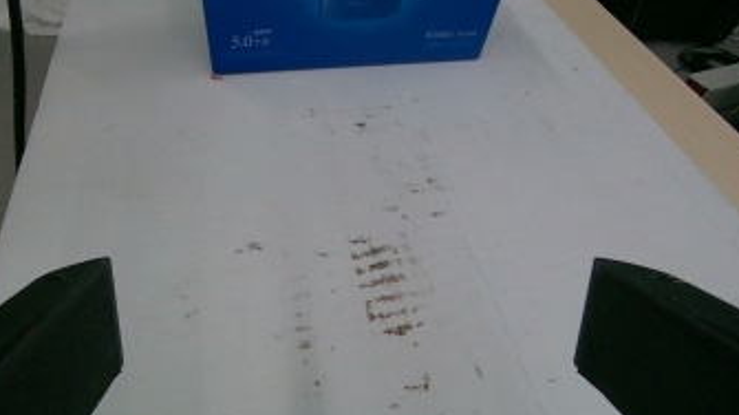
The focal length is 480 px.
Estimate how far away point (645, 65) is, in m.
0.452
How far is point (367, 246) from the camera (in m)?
0.310
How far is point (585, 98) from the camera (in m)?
0.411
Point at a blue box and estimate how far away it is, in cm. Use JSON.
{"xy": [283, 25], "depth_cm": 38.9}
